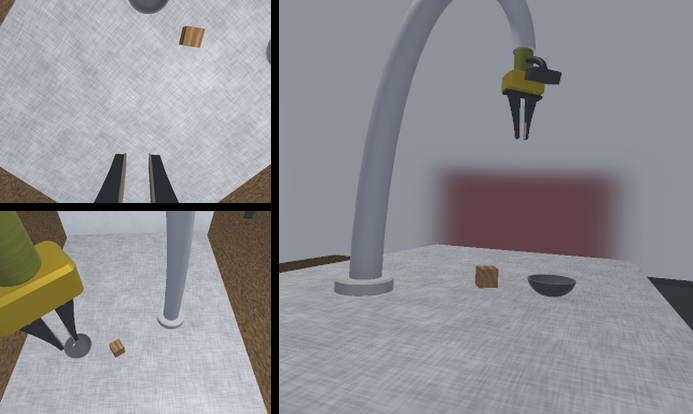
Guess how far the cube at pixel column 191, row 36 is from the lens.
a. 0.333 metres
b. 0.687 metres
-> a. 0.333 metres
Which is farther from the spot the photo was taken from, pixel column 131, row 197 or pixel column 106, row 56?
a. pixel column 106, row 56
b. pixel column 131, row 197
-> b. pixel column 131, row 197
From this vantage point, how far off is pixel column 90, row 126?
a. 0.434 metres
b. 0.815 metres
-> a. 0.434 metres
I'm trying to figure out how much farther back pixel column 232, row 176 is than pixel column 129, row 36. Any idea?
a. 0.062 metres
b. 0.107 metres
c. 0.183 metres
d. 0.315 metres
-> b. 0.107 metres
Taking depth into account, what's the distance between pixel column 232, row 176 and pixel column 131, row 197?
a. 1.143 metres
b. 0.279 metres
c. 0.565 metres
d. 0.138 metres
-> b. 0.279 metres
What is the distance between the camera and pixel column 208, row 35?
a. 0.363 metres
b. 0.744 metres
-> a. 0.363 metres
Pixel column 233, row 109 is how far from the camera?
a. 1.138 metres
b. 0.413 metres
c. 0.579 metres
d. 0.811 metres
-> b. 0.413 metres
